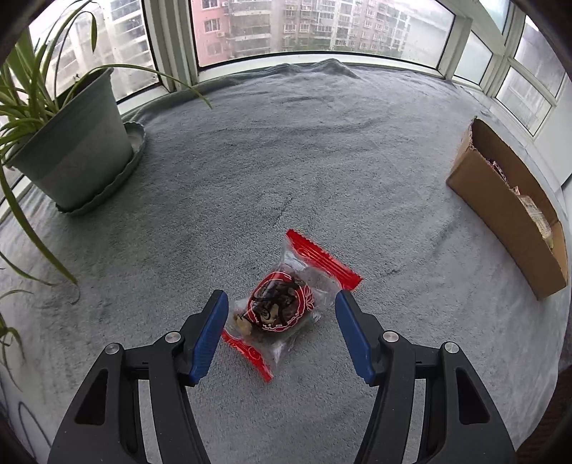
### What's the distance to pixel (x=450, y=149) from the camera position in centimeters? Number only.
24.6

### How far off is pixel (x=284, y=341) from pixel (x=452, y=246) in centimeters? Number only.
17.9

### Work out how far pixel (x=277, y=301) is from the camera's viewpoint. In centimeters, please. Number only.
11.8

